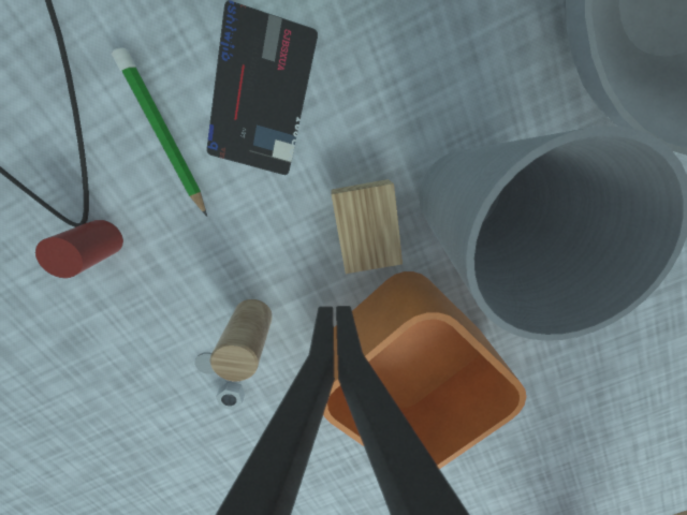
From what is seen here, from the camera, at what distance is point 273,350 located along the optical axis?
267 millimetres

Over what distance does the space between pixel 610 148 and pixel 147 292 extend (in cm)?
28.4

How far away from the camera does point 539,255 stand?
0.586ft

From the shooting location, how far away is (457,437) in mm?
239

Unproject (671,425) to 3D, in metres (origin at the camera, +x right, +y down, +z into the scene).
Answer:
(0.322, 0.165, 0.319)

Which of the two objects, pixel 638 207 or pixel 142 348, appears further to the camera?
pixel 142 348

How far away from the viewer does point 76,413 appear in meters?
0.281

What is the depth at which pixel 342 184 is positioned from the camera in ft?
0.728

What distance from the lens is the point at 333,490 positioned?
1.086ft

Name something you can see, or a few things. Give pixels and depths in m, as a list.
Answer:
- card [259, 88]: 0.198 m
- coin [204, 363]: 0.266 m
- cylinder [242, 341]: 0.199 m
- pencil [158, 124]: 0.196 m
- bin [430, 368]: 0.277 m
- block [367, 225]: 0.212 m

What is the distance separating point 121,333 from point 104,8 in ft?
0.708

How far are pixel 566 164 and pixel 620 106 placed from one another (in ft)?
0.142

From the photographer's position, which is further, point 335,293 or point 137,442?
point 137,442

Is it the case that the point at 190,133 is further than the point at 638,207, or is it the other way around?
the point at 190,133

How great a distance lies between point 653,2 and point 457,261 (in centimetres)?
20.7

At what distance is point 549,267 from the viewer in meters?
0.169

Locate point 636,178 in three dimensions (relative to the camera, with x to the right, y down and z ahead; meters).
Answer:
(0.116, -0.031, 0.129)

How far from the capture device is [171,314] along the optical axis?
0.825 feet
